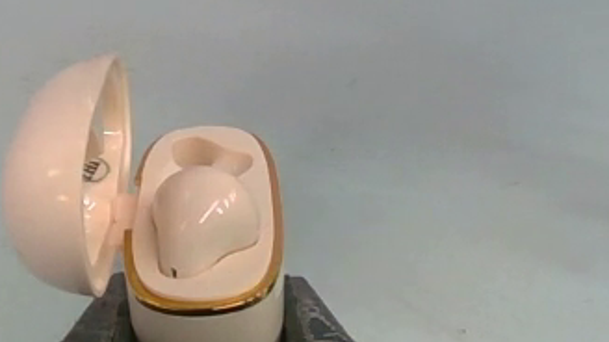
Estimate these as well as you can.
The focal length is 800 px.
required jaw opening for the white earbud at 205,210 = 14 mm
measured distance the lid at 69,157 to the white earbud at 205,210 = 19 mm
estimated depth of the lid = 102 mm
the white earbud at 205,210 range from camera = 108 mm
